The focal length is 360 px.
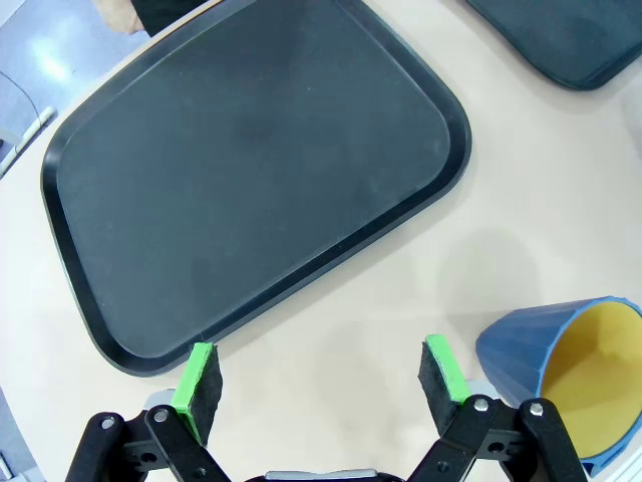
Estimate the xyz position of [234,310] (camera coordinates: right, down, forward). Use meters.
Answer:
(-0.062, 0.046, 0.253)

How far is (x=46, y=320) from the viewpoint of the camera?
10.82 inches

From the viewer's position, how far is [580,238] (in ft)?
0.773

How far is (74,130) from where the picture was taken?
0.292 metres

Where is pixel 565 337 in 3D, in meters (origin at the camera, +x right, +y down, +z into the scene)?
(0.150, 0.056, 0.182)

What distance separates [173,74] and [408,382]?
32.2 cm

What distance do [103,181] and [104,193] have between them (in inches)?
0.47

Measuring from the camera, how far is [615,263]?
9.03 inches

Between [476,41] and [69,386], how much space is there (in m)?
0.485

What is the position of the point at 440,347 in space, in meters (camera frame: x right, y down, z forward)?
(0.043, 0.036, 0.121)

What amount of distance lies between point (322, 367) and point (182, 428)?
168 mm

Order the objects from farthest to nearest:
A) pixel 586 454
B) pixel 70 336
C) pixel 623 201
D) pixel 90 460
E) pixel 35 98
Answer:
pixel 35 98 > pixel 70 336 > pixel 623 201 > pixel 586 454 > pixel 90 460

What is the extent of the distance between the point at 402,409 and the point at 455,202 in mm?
153

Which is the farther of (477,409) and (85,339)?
(85,339)

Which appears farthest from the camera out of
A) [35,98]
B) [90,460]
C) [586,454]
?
[35,98]

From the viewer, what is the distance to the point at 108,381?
26.0 cm

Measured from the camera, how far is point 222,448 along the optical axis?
0.244m

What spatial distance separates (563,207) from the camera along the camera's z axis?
240mm

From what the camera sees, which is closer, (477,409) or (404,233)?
(477,409)

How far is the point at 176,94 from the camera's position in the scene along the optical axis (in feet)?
0.928

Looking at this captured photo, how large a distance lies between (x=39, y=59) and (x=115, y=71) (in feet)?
6.721

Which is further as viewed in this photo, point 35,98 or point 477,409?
point 35,98

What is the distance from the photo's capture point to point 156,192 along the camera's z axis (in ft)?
0.893
